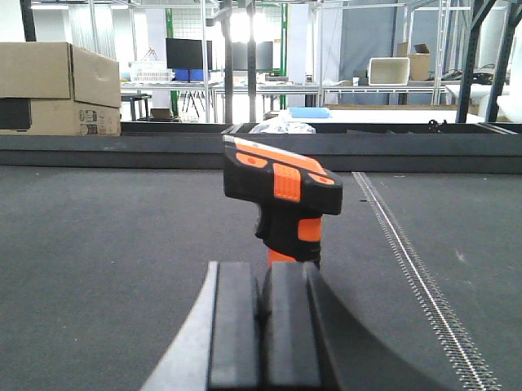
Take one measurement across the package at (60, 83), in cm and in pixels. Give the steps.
Physical size: about 21.6 cm
Edges: (60, 42), (60, 134)
Apparent size = 134 - 42 = 92 px
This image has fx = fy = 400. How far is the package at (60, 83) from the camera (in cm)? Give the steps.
Distance = focal length * physical size / apparent size = 400 * 21.6 / 92 = 93.9 cm
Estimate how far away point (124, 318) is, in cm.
40.3
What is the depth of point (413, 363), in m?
0.339
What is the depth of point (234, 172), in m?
0.287
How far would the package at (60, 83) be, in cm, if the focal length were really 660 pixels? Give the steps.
Distance = focal length * physical size / apparent size = 660 * 21.6 / 92 = 155.0 cm
